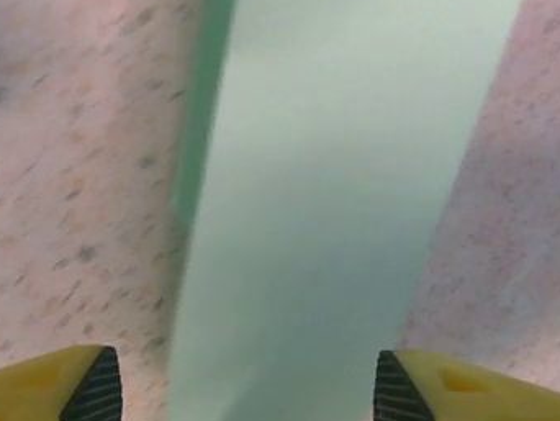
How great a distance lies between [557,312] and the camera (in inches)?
13.91

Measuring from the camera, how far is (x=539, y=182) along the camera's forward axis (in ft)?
0.943

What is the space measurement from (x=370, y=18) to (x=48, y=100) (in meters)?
0.079

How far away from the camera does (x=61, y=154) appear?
0.457ft

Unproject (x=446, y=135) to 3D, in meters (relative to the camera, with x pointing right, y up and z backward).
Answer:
(0.048, 0.022, -0.186)

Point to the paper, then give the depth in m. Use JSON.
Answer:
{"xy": [356, 110], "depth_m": 0.169}

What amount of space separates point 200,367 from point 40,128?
80mm

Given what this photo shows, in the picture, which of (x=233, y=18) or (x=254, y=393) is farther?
(x=254, y=393)

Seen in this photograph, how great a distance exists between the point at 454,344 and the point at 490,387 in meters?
0.222

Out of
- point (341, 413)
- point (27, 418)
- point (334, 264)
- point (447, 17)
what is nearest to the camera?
point (27, 418)

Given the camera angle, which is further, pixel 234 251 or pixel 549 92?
pixel 549 92

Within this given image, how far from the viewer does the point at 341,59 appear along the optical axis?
0.519 feet

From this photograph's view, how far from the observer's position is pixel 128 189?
15.4cm

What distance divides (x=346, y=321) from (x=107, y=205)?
89 millimetres

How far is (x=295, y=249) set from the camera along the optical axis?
0.181m

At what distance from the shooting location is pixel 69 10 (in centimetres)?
12.7

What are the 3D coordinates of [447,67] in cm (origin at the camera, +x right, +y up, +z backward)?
(4.5, 3.9, -17.2)

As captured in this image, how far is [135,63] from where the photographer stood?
0.465 feet
